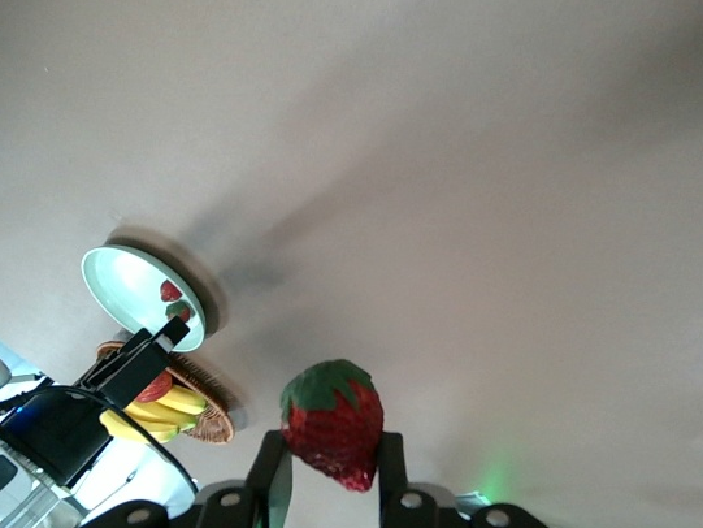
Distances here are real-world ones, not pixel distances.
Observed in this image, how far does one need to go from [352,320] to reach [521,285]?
0.211 metres

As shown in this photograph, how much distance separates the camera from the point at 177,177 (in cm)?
55.7

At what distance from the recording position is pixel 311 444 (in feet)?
0.462

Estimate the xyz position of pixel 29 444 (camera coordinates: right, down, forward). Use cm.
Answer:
(-28.7, 16.0, 45.0)

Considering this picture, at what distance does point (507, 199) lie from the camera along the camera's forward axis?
0.420 metres

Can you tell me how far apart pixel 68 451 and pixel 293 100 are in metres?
0.385

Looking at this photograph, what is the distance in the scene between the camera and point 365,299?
0.567 m

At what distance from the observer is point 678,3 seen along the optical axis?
29.5 cm

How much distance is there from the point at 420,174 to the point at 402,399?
34.7 cm

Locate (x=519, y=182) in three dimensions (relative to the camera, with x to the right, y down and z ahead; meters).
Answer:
(0.137, -0.066, 0.406)

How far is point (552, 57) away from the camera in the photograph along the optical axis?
1.114 ft

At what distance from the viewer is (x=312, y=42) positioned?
39.9 centimetres

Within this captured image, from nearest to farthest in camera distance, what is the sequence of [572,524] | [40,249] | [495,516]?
1. [495,516]
2. [572,524]
3. [40,249]

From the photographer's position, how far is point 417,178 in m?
0.441

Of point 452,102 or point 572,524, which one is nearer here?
point 452,102

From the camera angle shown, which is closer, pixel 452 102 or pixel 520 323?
pixel 452 102

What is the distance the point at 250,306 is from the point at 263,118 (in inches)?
10.90

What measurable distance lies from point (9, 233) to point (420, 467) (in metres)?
0.727

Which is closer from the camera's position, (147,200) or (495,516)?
(495,516)

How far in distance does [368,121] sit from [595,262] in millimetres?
229

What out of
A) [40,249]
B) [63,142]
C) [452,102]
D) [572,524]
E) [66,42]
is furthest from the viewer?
[40,249]

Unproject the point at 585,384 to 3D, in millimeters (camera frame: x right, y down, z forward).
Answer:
(249, 128, 520)

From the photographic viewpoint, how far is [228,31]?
0.422 metres
